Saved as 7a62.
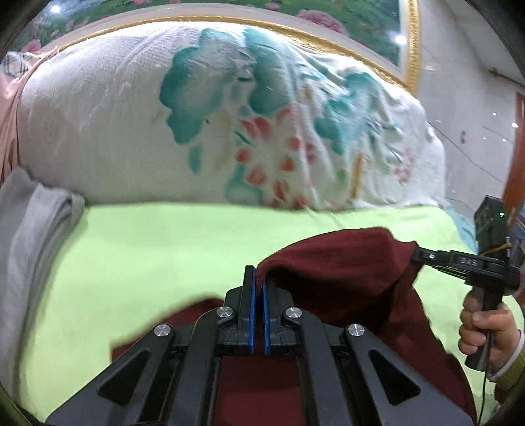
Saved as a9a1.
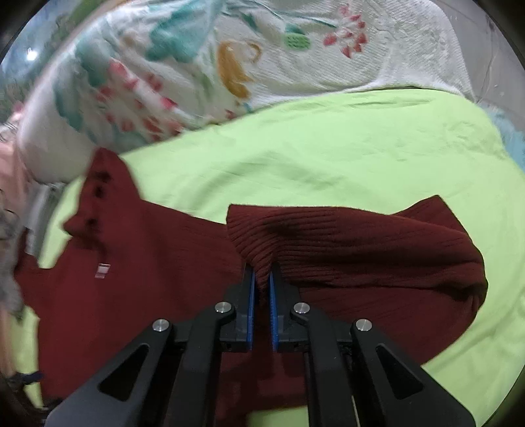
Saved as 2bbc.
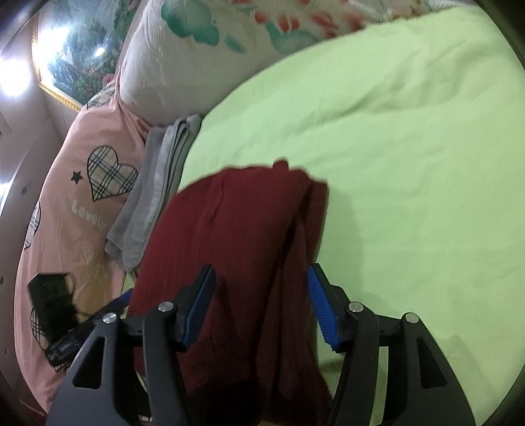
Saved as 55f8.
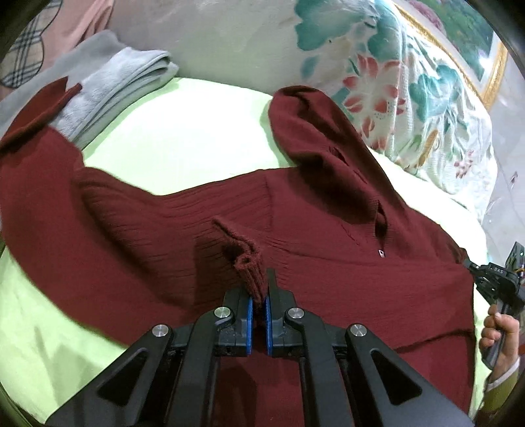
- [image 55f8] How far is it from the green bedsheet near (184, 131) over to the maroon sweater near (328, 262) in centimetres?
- Approximately 23.3 centimeters
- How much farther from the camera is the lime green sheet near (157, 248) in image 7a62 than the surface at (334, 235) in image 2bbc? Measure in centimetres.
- 13.5 centimeters
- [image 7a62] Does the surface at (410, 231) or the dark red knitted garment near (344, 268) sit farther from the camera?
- The surface at (410, 231)
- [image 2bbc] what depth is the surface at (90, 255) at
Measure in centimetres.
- Approximately 44.8 centimeters
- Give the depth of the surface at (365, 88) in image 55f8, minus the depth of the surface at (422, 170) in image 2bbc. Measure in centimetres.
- 18.3 centimeters
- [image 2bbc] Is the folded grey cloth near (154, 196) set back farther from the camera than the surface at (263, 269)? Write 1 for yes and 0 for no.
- 1
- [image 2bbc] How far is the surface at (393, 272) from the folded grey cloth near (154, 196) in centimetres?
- Approximately 52.7 centimeters
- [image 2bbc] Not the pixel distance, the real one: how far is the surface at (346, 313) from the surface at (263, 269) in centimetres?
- Approximately 6.7 centimeters
